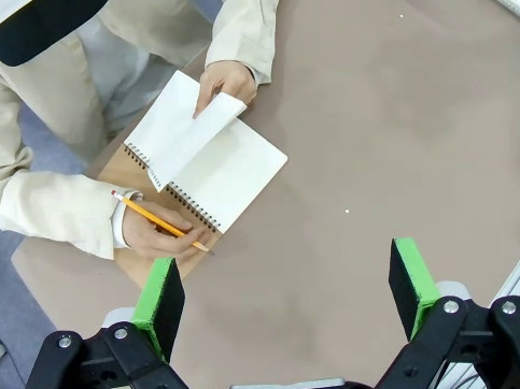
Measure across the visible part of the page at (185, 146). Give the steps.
Physical size ≈ 15.1 cm
Opposite edges: (153, 177), (236, 99)
Size in the image = √((236 - 153)² + (177 - 99)²) = 114 px
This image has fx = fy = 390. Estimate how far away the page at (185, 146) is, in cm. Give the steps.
Distance = focal length · physical size / size in the image = 390 · 15.1 / 114 = 51.7 cm
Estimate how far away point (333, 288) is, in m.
0.486
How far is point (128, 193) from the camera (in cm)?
52.0
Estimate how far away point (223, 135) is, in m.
0.572
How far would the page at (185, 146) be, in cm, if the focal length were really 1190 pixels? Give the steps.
Distance = focal length · physical size / size in the image = 1190 · 15.1 / 114 = 157.6 cm
